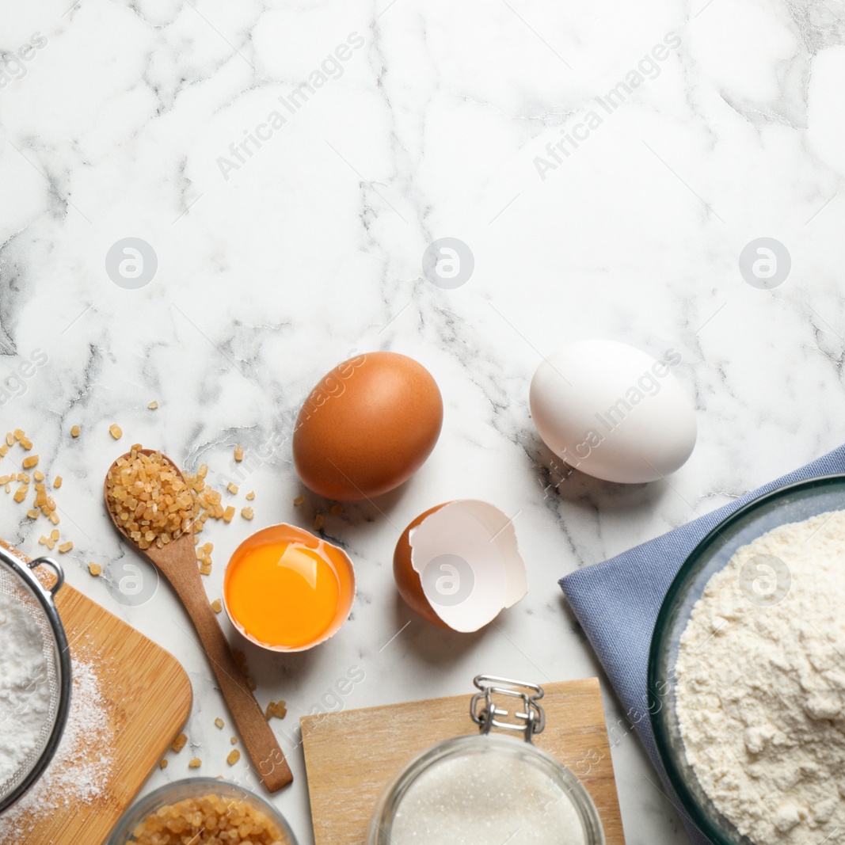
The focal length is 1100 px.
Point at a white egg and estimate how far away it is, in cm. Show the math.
Location: (614, 411)
Opposite edges: (533, 376), (694, 445)
Size in pixels = sqrt((694 - 533)^2 + (445 - 376)^2) = 175 px
Actual size ≈ 5.8 cm
Depth = focal length * actual size / size in pixels = 1100 * 5.8 / 175 = 36.5 cm
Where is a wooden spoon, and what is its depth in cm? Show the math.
Location: (214, 645)
Opposite edges: (123, 455), (282, 787)
Size in pixels = sqrt((282 - 123)^2 + (787 - 455)^2) = 368 px
Actual size ≈ 12.7 cm
Depth = focal length * actual size / size in pixels = 1100 * 12.7 / 368 = 38.0 cm
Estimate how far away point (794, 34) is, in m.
0.42
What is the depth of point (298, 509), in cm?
39.3
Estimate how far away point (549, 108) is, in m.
0.41
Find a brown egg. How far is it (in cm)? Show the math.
Location: (367, 427)
Opposite edges: (307, 487), (425, 369)
Size in pixels = sqrt((425 - 307)^2 + (487 - 369)^2) = 167 px
Actual size ≈ 5.5 cm
Depth = focal length * actual size / size in pixels = 1100 * 5.5 / 167 = 36.2 cm
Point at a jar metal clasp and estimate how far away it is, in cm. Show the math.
Location: (508, 717)
Opposite edges: (472, 696), (544, 718)
Size in pixels = sqrt((544 - 472)^2 + (718 - 696)^2) = 75 px
Actual size ≈ 2.4 cm
Depth = focal length * actual size / size in pixels = 1100 * 2.4 / 75 = 35.2 cm
